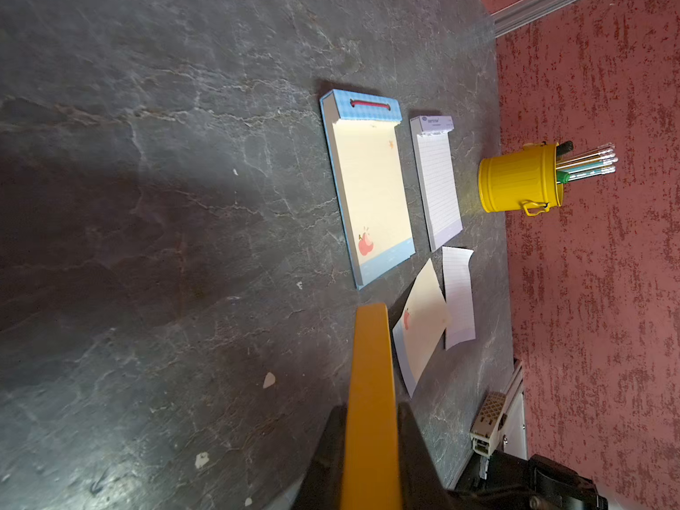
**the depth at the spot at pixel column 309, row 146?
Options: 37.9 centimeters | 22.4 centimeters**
22.4 centimeters

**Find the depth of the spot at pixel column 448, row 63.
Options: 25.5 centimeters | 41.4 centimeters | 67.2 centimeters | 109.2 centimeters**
41.4 centimeters

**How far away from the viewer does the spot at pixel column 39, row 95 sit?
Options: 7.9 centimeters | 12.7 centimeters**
12.7 centimeters

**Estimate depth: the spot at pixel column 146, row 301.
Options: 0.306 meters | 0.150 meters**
0.150 meters

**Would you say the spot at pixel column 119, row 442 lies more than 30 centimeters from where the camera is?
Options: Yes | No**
No

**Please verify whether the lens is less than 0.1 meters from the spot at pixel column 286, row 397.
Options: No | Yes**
No

